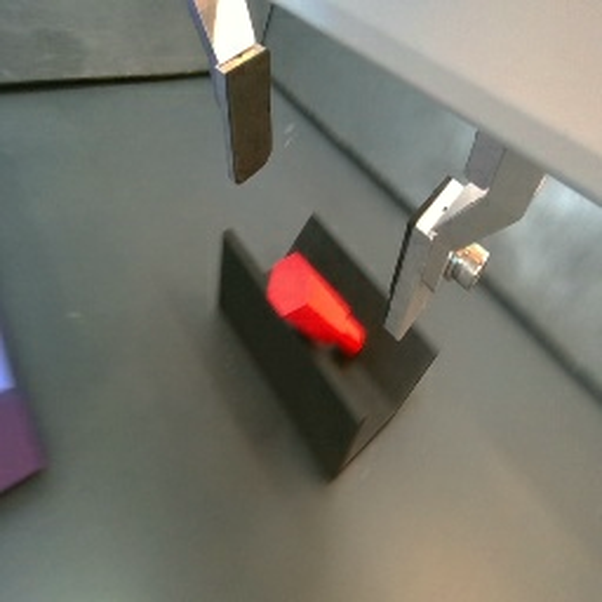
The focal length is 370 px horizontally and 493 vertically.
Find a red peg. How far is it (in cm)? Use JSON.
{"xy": [297, 292], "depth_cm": 16.5}
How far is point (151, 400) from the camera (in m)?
0.210
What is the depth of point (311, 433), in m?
0.209
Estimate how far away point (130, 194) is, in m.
0.307
